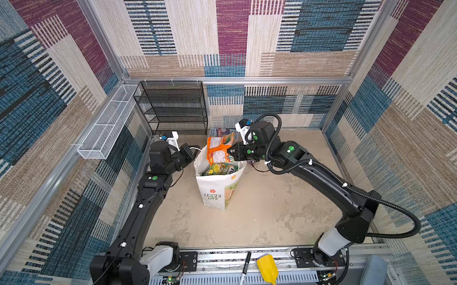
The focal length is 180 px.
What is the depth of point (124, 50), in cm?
85.2
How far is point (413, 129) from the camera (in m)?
0.661
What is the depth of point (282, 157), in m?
0.501
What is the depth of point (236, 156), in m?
0.615
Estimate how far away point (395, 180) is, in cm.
73.8
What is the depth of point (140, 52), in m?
0.862
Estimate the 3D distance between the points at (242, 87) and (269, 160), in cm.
65.4
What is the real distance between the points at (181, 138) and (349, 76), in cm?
104.0
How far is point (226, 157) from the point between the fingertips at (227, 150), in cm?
2.6
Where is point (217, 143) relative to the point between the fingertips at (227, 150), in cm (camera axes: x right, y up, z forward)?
-4.5, 3.2, 3.7
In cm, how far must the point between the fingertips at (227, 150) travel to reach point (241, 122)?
13.1
